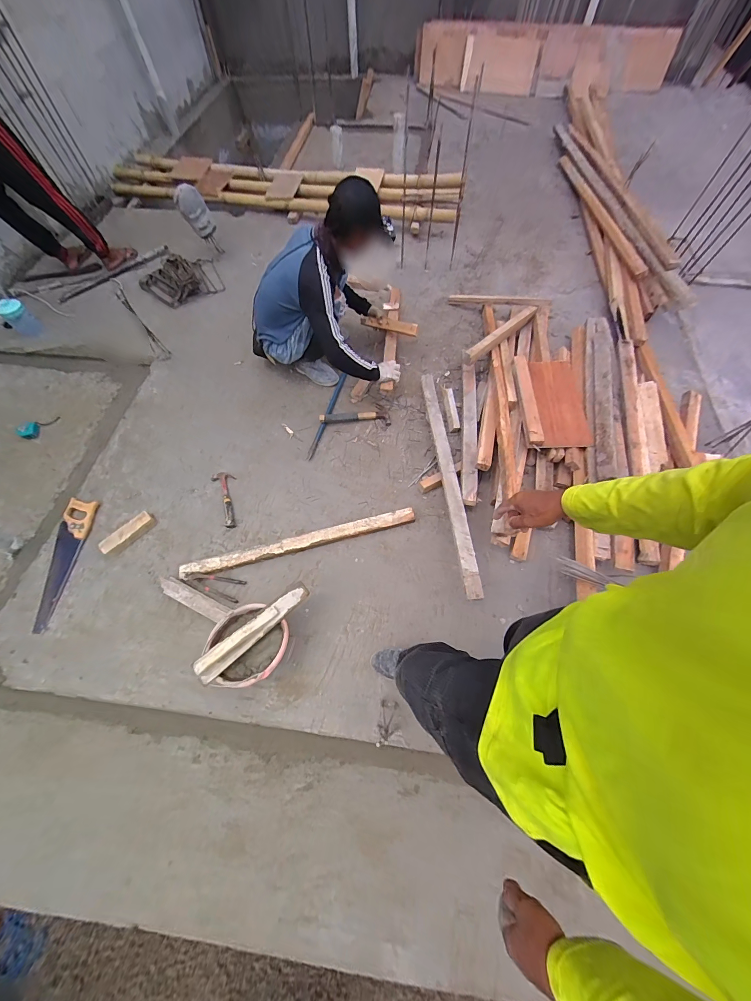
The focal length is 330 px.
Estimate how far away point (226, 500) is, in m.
1.435
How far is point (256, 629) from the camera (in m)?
1.012
